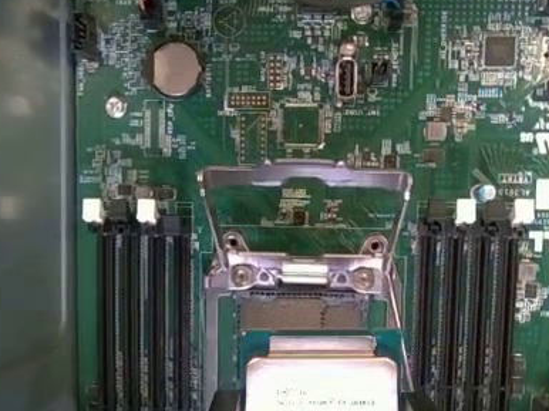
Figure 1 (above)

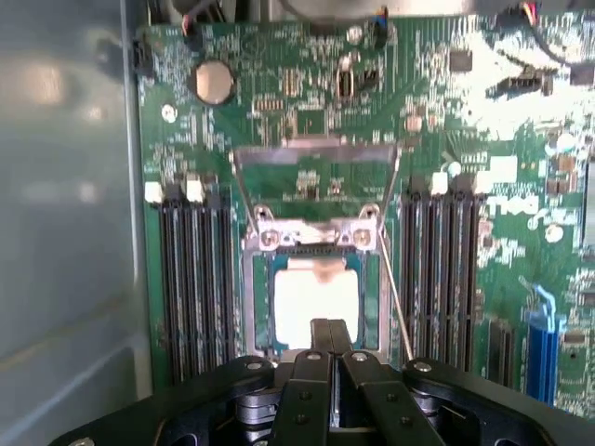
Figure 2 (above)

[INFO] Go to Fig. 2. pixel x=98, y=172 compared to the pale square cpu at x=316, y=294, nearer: pixel x=98, y=172
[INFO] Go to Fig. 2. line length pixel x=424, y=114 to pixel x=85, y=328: 0.18 meters
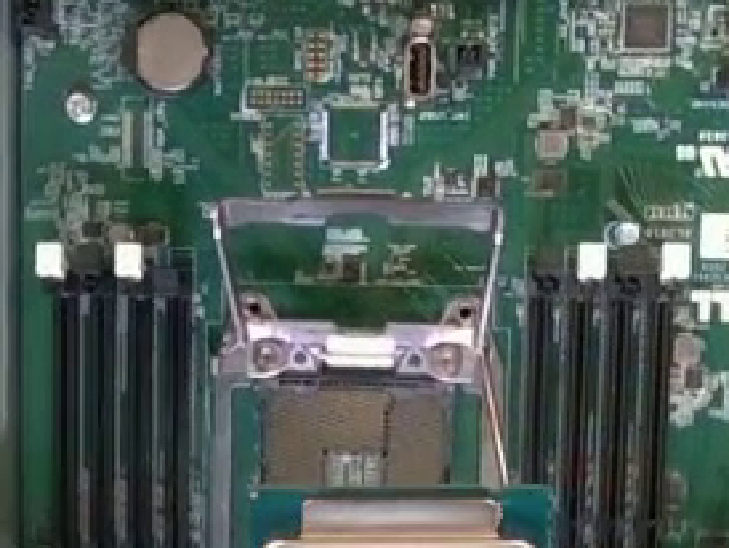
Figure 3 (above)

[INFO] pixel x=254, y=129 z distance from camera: 0.28 meters
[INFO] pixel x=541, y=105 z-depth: 0.27 meters
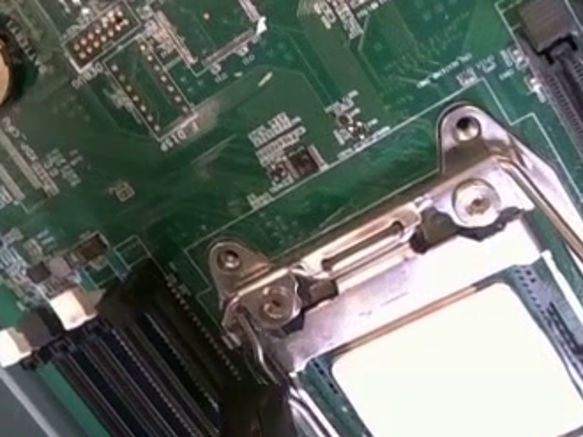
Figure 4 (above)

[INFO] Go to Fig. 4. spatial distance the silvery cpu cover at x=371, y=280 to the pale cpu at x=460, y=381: 0.03 meters
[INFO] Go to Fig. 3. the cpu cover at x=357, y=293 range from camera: 0.28 meters
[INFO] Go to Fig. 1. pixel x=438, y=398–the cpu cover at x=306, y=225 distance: 0.08 meters
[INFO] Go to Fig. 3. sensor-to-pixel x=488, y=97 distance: 0.27 meters
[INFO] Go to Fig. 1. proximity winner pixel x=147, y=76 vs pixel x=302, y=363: pixel x=302, y=363
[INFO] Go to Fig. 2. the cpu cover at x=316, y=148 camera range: 0.18 meters
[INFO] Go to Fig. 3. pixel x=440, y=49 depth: 0.27 meters
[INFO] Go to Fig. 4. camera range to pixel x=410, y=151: 0.14 meters
